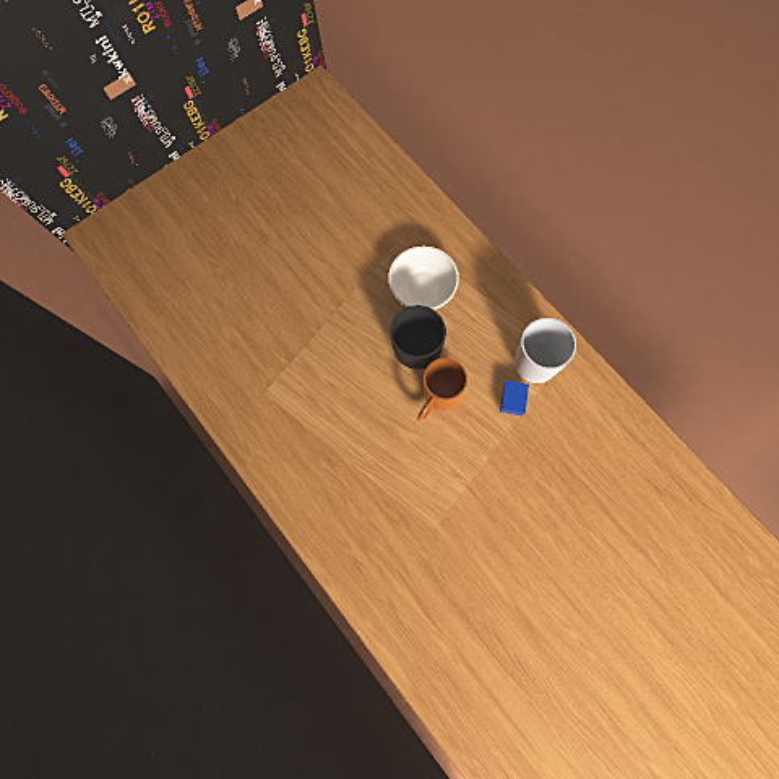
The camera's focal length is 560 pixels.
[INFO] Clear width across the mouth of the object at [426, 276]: 12.4 cm
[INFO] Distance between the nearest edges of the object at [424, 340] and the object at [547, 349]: 12.8 cm
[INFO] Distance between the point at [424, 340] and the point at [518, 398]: 20.5 cm
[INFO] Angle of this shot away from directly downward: 15°
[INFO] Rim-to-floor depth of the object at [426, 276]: 3.4 cm
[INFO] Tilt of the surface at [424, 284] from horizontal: 0°
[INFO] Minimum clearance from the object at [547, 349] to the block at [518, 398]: 1.1 cm
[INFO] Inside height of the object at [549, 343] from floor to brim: 10.2 cm
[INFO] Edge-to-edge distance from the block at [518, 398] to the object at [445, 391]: 7.1 cm
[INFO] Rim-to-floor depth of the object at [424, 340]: 6.9 cm
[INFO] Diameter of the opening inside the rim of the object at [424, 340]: 9.1 cm
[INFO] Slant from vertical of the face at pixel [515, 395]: 90°
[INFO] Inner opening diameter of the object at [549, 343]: 8.6 cm
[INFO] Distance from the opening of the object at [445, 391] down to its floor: 7.9 cm
